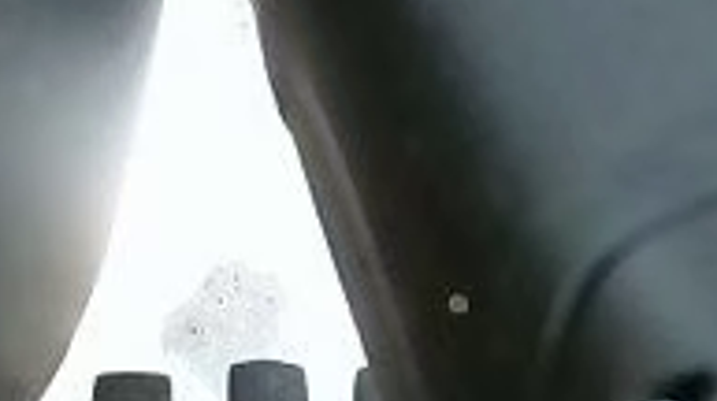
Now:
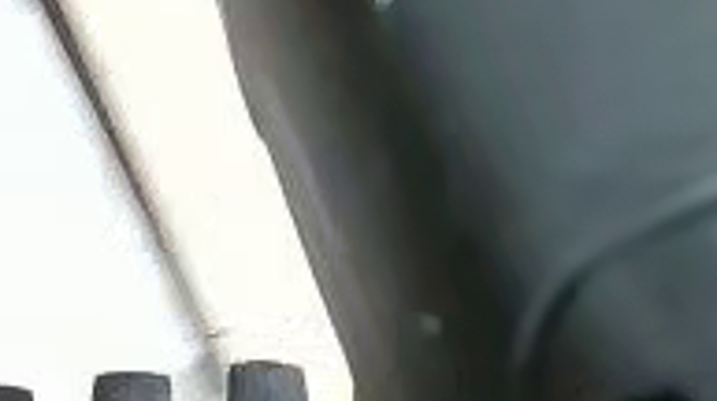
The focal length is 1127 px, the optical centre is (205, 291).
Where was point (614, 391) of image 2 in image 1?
on the gripper
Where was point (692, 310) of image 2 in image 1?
on the gripper
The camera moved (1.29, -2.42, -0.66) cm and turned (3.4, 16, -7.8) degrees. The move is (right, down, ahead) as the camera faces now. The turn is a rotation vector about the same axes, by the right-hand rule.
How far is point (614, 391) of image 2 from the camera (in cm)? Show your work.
Match in image 1: it moves with the camera, so can't triangulate
Depth ≈ 5.0 cm
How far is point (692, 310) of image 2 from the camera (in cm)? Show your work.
Match in image 1: it moves with the camera, so can't triangulate
Depth ≈ 5.0 cm
